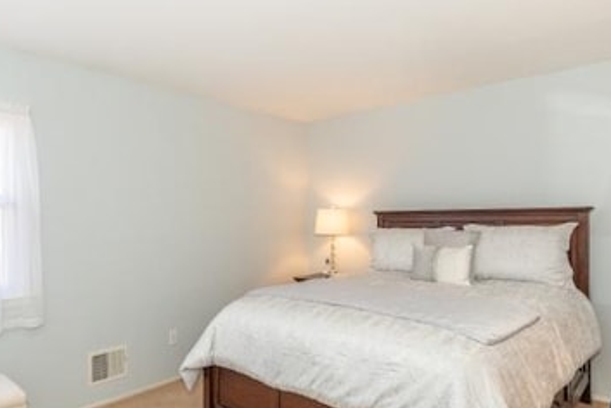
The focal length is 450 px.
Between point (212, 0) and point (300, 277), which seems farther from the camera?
point (300, 277)

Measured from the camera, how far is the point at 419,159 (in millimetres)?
4098

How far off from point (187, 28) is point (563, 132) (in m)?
2.68

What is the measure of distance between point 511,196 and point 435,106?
101cm

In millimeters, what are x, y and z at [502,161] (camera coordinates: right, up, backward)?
(1533, 322, -3640)

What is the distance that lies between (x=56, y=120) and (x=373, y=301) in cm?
233

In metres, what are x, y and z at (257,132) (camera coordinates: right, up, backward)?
(-0.48, 0.68, -4.39)

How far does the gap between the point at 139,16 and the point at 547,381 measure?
262cm

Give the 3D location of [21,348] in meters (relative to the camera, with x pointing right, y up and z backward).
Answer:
(-1.77, -0.90, -2.70)

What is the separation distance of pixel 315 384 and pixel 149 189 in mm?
2124

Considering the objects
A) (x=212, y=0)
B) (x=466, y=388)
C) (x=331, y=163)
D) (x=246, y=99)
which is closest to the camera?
(x=466, y=388)

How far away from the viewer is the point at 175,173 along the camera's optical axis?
12.0 ft

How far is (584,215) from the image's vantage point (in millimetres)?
3182

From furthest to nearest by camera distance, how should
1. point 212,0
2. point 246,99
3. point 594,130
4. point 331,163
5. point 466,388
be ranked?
point 331,163 → point 246,99 → point 594,130 → point 212,0 → point 466,388

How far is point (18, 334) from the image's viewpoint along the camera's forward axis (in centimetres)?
270

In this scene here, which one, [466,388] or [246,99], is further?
[246,99]

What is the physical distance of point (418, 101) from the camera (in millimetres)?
4107

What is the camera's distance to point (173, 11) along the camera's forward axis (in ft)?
7.66

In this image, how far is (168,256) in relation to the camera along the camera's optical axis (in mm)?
3579

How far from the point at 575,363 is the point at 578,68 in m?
2.08

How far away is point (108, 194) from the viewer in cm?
320

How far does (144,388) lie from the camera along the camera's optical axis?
131 inches
